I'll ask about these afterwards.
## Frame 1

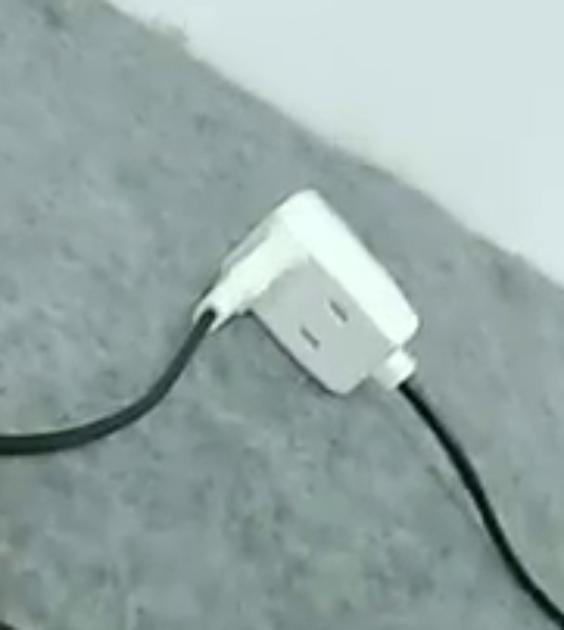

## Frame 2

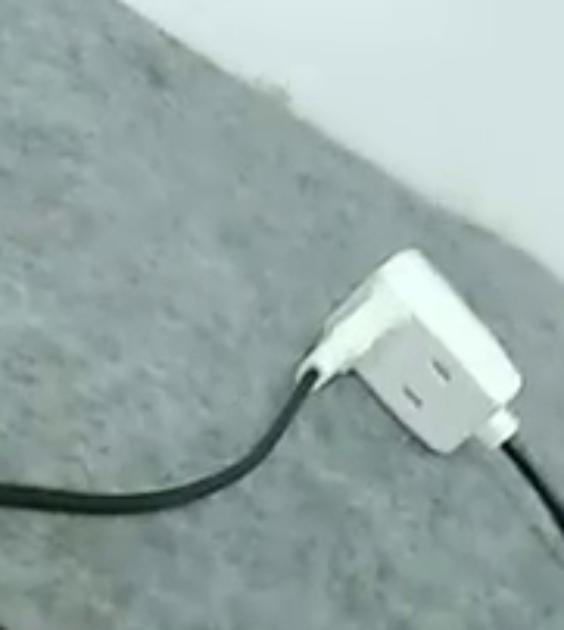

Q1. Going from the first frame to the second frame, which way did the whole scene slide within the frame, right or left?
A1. Right

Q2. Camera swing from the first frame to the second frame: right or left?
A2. Left

